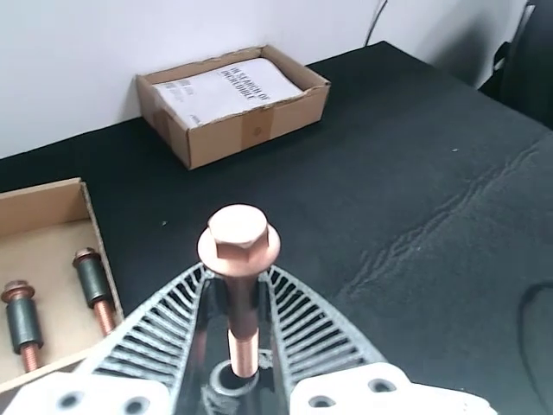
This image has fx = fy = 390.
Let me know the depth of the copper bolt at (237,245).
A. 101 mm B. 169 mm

A. 101 mm

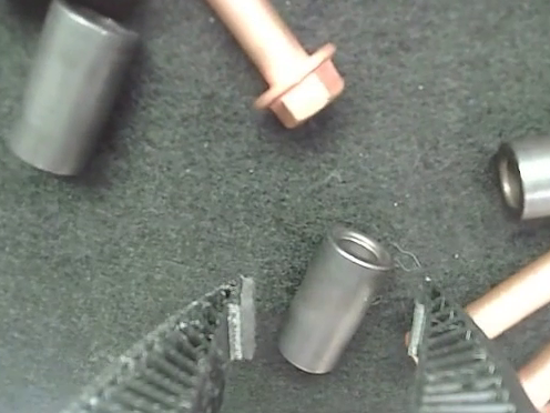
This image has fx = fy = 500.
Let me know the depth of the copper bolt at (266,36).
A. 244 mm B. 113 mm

B. 113 mm

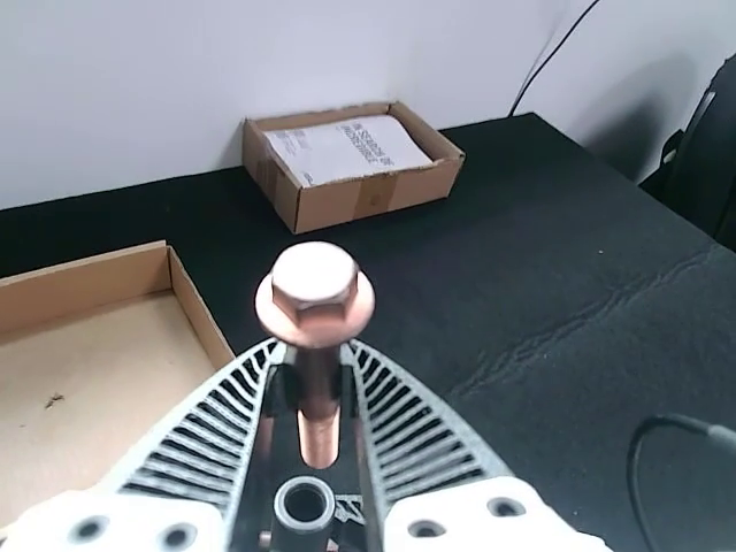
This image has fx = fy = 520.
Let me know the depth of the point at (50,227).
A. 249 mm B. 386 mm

B. 386 mm

